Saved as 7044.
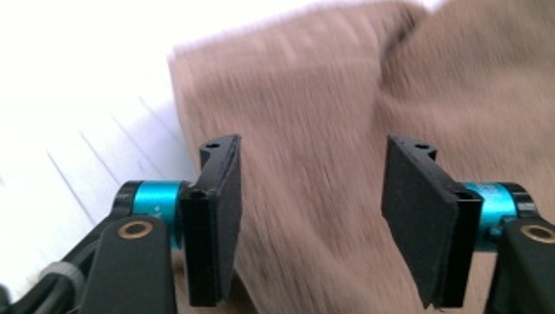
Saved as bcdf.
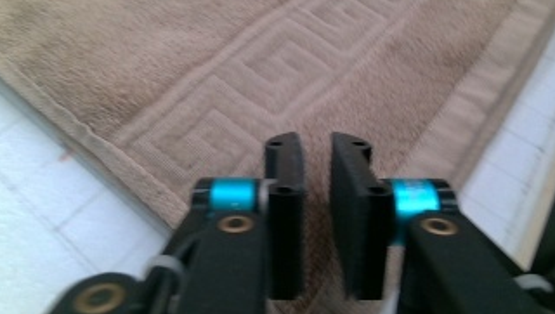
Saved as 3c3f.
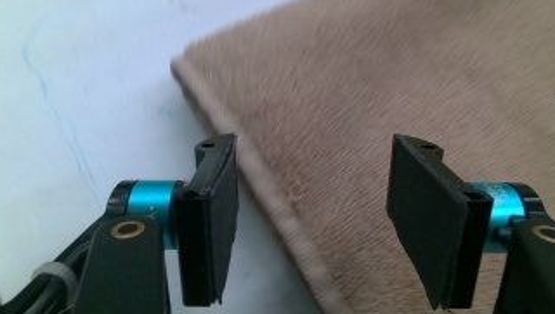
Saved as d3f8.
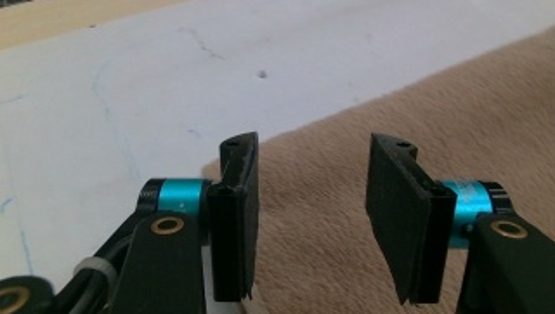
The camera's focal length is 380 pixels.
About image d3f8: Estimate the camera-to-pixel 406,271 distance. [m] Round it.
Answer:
0.08
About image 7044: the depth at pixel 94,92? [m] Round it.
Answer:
0.23
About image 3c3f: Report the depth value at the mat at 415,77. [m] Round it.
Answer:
0.16
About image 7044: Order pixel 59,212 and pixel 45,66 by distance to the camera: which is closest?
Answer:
pixel 59,212
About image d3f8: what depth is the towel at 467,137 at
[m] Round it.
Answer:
0.18
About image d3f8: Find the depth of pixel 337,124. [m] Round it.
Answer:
0.19
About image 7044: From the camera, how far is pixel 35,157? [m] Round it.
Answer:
0.20
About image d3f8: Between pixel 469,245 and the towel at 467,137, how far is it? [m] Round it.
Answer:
0.12
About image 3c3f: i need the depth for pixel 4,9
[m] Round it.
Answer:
0.17
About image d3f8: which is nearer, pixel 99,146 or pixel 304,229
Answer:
pixel 304,229
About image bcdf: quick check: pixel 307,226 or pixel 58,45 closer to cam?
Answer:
pixel 307,226
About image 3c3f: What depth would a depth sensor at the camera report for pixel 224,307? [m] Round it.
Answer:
0.12
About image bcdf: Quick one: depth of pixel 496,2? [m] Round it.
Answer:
0.19
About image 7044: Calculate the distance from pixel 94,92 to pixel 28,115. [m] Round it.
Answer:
0.04
